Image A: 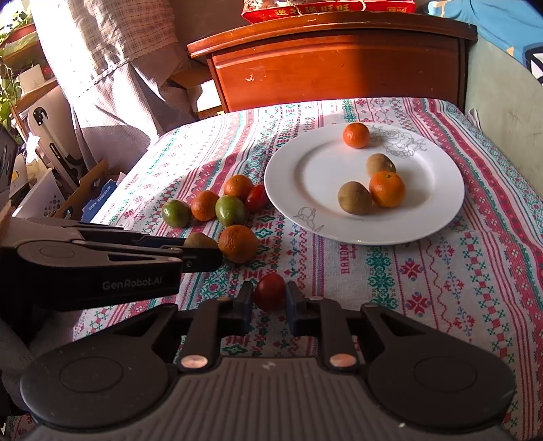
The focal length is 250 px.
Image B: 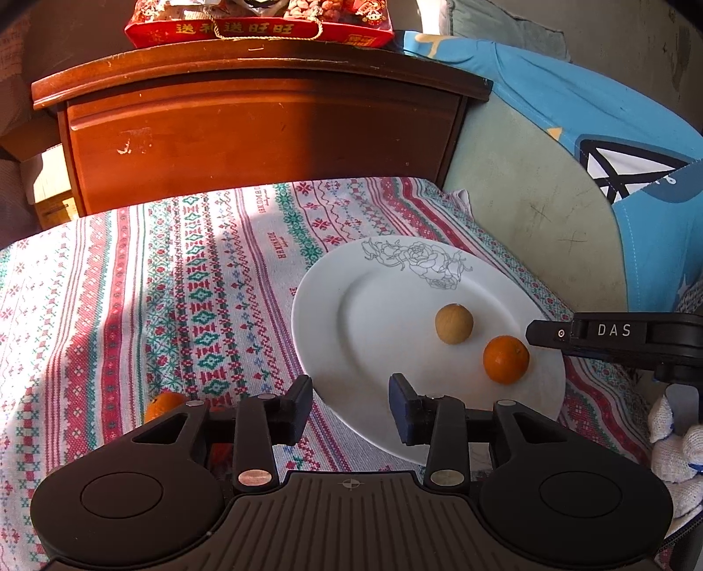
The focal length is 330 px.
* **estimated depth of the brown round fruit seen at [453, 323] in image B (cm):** 21.4
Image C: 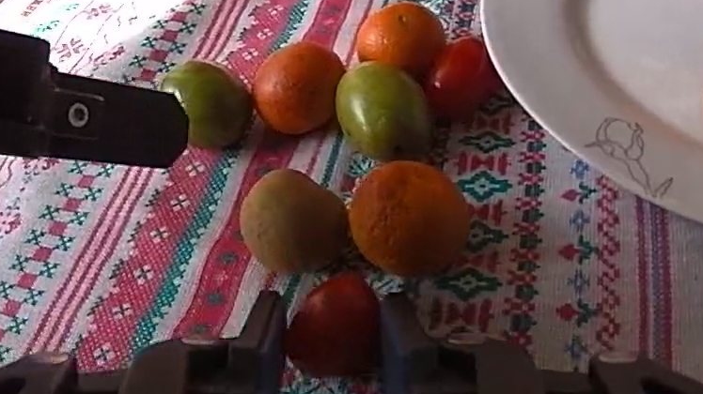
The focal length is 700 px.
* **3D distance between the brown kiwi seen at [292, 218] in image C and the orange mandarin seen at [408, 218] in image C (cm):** 3.1
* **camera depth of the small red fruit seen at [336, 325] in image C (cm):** 13.7
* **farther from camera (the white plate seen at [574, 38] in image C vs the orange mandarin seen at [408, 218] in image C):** white plate
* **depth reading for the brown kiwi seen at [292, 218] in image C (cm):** 18.1
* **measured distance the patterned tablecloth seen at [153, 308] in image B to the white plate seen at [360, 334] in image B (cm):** 14.8
